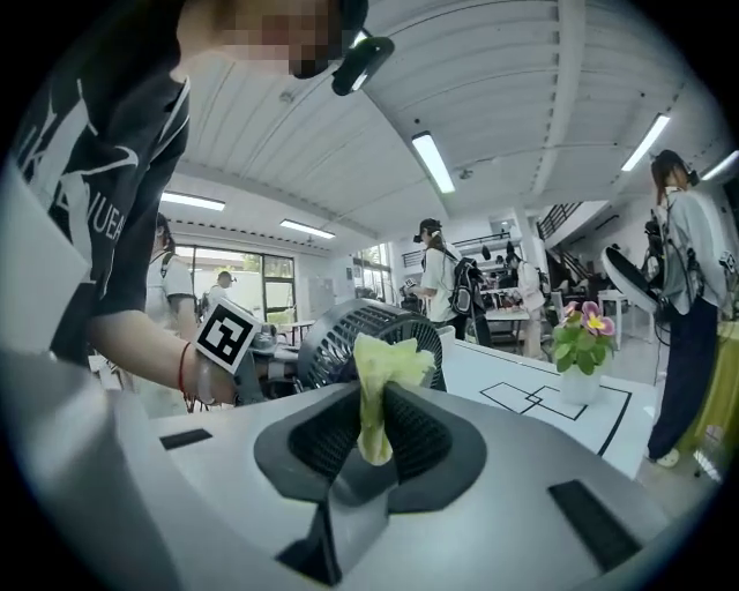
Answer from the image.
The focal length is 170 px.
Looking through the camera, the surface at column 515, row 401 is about 0.22 metres away.
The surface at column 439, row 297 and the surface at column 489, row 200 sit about 3.31 metres from each other.
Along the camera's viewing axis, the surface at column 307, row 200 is 2.75 metres out.
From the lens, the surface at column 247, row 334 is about 0.16 metres away.
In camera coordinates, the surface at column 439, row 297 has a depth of 1.22 metres.
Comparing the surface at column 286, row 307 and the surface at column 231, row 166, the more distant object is the surface at column 286, row 307.
